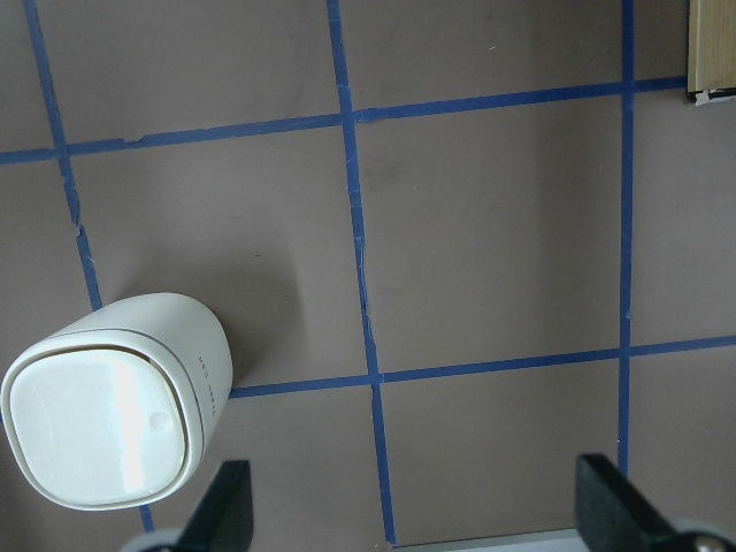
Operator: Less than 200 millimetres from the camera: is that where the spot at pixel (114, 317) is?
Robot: no
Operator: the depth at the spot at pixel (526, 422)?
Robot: 517 millimetres
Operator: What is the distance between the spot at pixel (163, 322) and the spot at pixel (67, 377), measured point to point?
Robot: 73 millimetres
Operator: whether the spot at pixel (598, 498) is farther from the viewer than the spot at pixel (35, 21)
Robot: no
